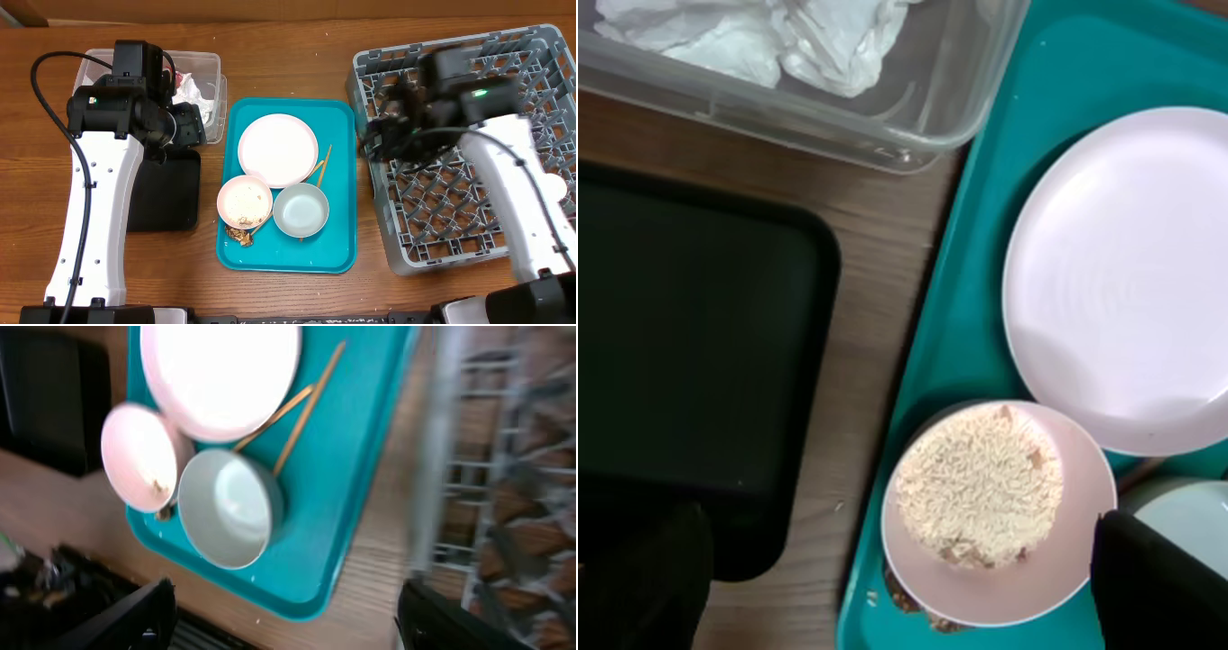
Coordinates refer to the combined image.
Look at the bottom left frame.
Q1. how much further forward from the gripper tips to the teal tray at pixel (358,504)
Use cm. Leave out the unit.
A1. 16.8

Q2. Test item: indicate whether the teal tray at pixel (358,504) is located left or right of the gripper.
A2. right

Q3. Camera view: the rack at pixel (513,488) left or right of the gripper?
A3. right

